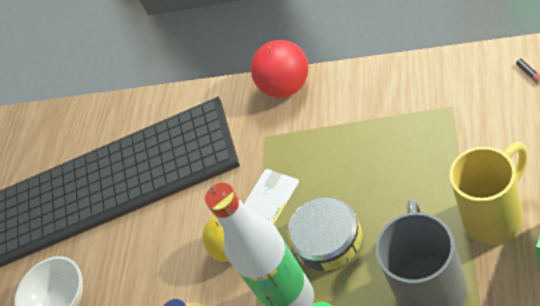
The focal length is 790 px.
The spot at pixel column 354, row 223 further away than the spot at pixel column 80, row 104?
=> No
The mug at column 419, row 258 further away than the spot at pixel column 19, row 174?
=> No
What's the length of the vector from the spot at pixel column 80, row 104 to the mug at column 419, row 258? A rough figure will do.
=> Around 62 cm
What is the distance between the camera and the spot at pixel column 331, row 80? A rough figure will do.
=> Around 113 cm
